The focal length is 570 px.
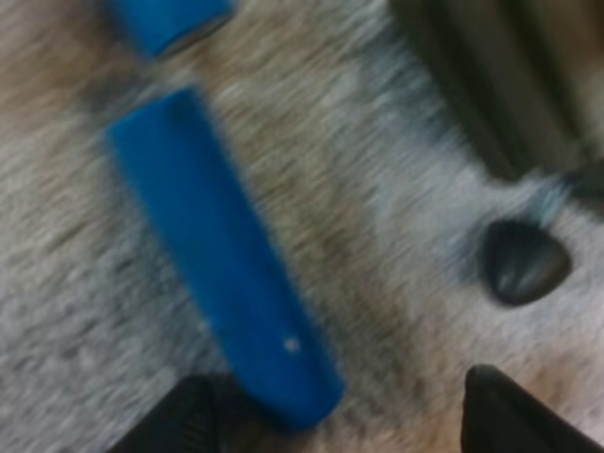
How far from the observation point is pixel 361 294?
0.124m

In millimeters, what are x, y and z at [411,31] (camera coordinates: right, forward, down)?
(17, 99, -35)

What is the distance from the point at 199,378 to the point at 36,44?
0.214 ft

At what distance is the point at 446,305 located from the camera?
13.0 cm

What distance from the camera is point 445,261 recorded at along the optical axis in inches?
5.05

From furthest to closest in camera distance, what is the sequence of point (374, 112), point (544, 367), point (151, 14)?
point (544, 367), point (374, 112), point (151, 14)

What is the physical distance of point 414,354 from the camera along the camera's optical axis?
0.426ft

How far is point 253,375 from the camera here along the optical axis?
0.354ft

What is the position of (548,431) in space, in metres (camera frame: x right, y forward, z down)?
(0.031, 0.077, 0.026)

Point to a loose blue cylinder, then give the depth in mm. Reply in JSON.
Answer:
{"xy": [222, 256], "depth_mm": 101}

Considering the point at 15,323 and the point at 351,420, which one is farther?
the point at 351,420

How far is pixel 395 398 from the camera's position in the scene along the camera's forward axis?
0.427 ft

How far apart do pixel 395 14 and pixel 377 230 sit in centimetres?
4.4

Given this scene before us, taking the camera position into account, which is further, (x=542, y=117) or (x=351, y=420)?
(x=351, y=420)

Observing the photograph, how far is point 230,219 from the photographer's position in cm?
10.0

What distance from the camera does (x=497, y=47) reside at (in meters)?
0.090

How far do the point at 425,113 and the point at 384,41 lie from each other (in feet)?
0.056

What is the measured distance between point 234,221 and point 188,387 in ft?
0.095
